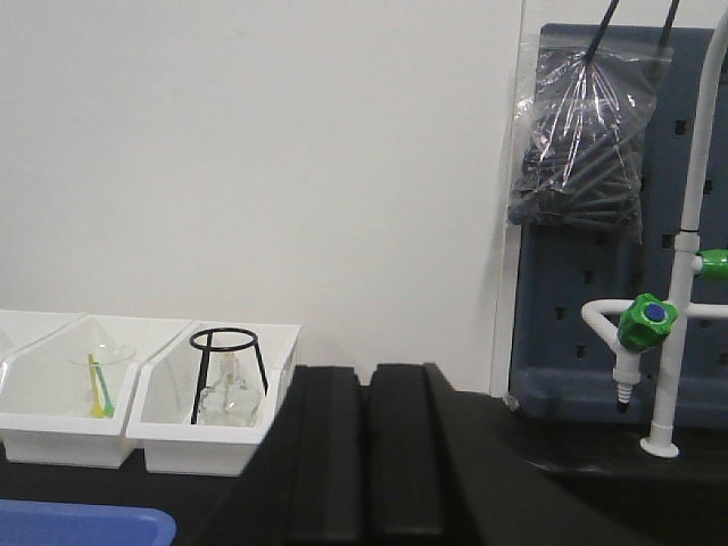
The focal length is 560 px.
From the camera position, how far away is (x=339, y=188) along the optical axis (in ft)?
2.724

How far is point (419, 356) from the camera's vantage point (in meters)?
0.866

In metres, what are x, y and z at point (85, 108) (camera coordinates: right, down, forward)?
(-0.405, -0.223, 0.828)

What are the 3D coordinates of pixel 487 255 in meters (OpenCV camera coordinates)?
(0.181, -0.008, 0.836)

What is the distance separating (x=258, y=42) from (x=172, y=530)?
2.039 ft

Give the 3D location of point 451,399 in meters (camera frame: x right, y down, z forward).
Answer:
(0.016, 0.026, 0.105)

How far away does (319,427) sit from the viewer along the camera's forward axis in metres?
0.093

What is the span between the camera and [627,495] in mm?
662

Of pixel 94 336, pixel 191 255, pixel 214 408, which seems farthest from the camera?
pixel 191 255

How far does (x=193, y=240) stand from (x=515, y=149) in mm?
488

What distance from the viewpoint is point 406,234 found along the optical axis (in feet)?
2.747

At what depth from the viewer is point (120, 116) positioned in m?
0.828

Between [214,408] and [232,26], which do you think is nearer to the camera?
[214,408]

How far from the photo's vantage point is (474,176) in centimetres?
81.8

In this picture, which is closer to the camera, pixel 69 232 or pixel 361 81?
pixel 361 81

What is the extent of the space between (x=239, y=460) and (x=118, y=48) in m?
0.594

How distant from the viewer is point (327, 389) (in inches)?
4.16

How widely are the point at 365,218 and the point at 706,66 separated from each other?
455 mm

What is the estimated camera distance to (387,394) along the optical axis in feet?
0.341

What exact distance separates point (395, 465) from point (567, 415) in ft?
2.408

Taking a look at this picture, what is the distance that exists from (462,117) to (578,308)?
1.044ft

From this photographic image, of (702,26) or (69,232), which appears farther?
(69,232)

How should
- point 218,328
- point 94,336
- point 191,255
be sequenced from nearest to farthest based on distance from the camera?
point 218,328, point 94,336, point 191,255
